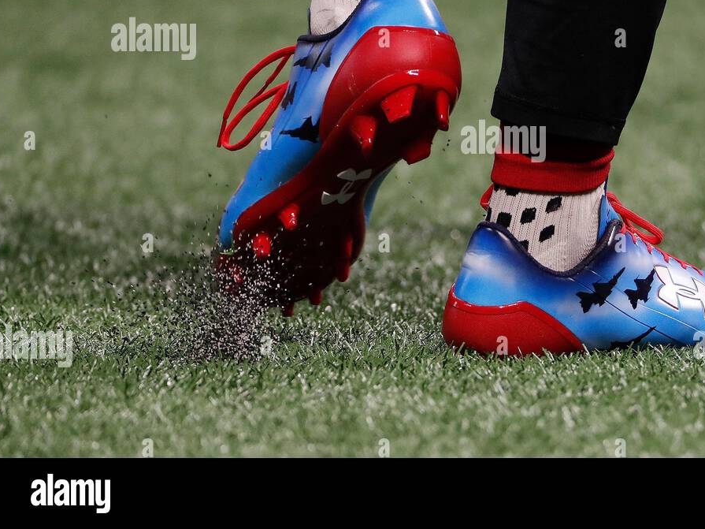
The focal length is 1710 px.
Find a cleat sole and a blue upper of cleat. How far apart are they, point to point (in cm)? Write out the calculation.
Cleat sole: at (348, 167), depth ≈ 149.8 cm
Blue upper of cleat: at (617, 292), depth ≈ 151.9 cm
Difference in the image plane ≈ 26.2 cm
Depth difference = 151.9 - 149.8 = 2.1 cm
Total distance = sqrt(difference in the image plane^2 + depth difference^2) = sqrt(26.2^2 + 2.1^2) = 26.3 cm
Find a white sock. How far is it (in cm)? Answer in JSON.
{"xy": [550, 223], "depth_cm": 150.5}
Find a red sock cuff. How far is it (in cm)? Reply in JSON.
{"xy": [550, 173], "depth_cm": 148.7}
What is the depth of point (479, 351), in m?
1.51
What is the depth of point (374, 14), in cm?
147.2
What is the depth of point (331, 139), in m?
1.47
